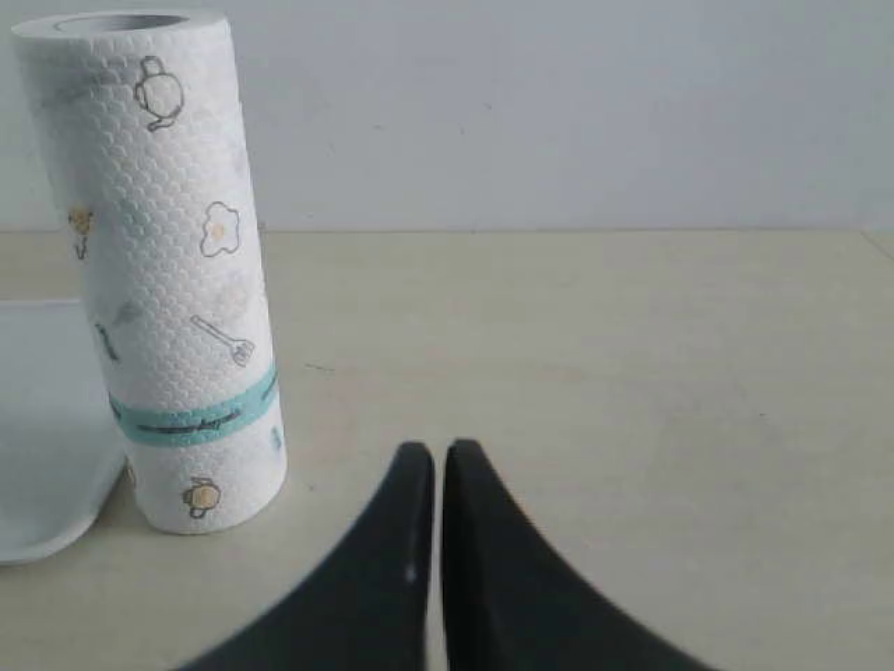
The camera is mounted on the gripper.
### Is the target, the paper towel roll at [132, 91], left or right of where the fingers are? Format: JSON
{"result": "left"}

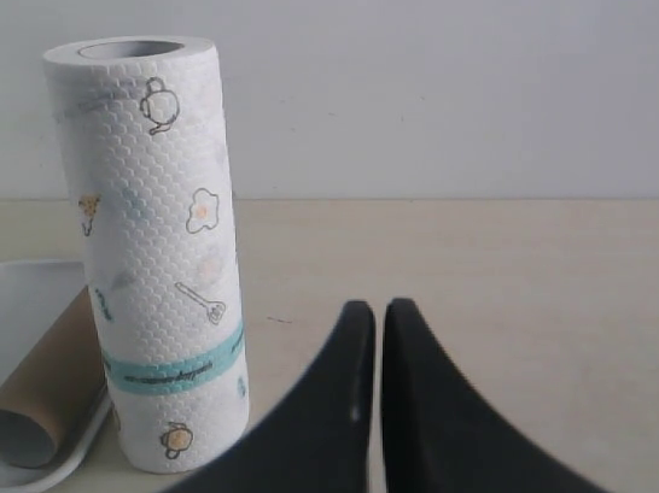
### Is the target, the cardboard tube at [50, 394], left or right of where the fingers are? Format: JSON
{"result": "left"}

